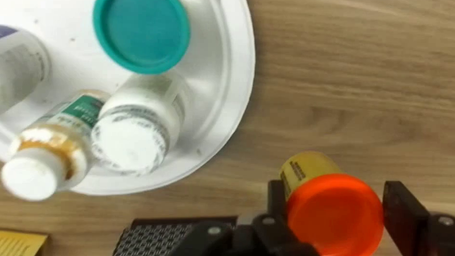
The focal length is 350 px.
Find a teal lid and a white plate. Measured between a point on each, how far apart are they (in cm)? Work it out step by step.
Teal lid: pixel (141, 26), depth ≈ 19.5 cm
White plate: pixel (40, 4), depth ≈ 23.1 cm
Difference across the image ≈ 8.3 cm
Depth difference = 23.1 - 19.5 = 3.6 cm
Distance = sqrt(difference across the image^2 + depth difference^2) = sqrt(8.3^2 + 3.6^2) = 9.0 cm
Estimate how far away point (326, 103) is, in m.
0.28
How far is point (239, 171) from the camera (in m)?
0.31
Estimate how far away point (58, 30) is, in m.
0.24
